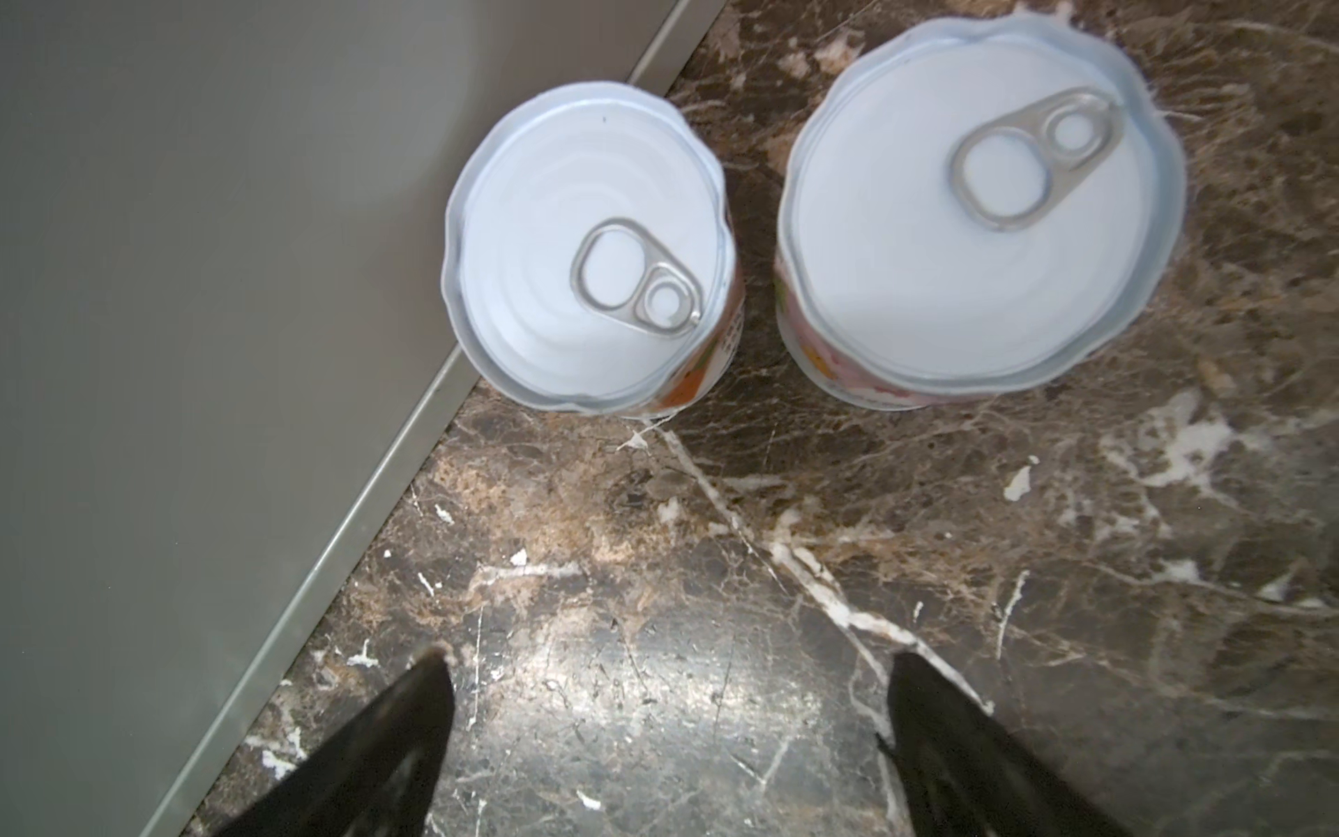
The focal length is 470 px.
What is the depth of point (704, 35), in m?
0.170
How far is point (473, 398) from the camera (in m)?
0.185
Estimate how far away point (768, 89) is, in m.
0.167
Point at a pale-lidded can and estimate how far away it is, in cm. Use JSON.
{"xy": [593, 286], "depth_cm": 11.3}
